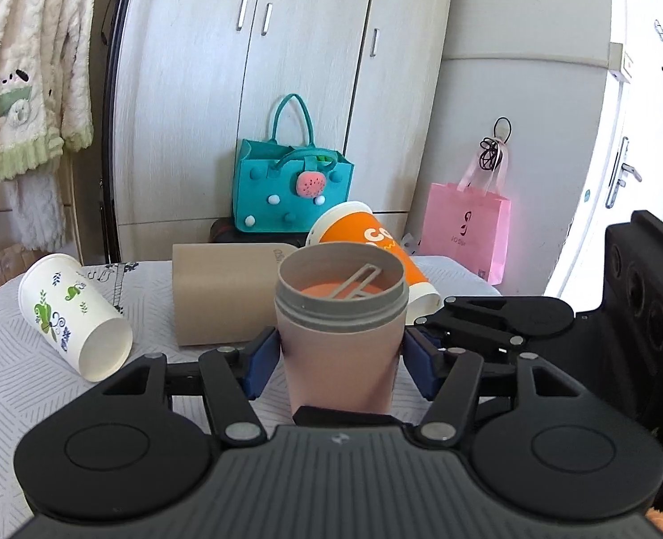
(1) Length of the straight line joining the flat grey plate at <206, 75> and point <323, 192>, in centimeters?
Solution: I don't see a flat grey plate.
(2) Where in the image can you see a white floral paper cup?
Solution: <73, 317>
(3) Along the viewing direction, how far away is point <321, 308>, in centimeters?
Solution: 12 cm
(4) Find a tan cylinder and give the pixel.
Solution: <227, 290>
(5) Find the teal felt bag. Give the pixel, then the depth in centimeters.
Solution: <290, 192>, 79 cm
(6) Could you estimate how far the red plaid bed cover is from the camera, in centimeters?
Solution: No red plaid bed cover in view, so I can't say.
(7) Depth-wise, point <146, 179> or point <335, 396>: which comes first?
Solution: point <335, 396>
